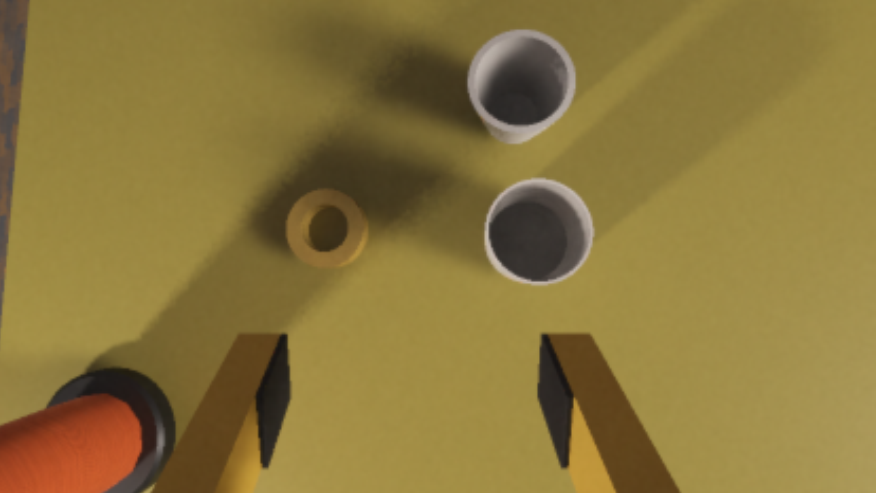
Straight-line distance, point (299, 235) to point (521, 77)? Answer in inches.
approx. 7.0 inches

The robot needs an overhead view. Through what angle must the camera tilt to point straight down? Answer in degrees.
approx. 4°

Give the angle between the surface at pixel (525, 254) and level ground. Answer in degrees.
approx. 0°

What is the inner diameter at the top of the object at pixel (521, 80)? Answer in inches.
approx. 2.1 inches

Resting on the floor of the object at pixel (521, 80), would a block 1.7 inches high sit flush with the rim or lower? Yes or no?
yes

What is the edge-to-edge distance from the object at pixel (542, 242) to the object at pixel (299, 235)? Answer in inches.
approx. 3.1 inches

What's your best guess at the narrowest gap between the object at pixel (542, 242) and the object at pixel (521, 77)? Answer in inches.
approx. 1.1 inches

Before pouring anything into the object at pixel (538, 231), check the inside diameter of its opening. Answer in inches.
approx. 2.1 inches

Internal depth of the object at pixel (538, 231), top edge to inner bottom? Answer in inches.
approx. 3.3 inches

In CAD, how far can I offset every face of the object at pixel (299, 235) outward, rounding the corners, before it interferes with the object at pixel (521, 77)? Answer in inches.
approx. 3.9 inches

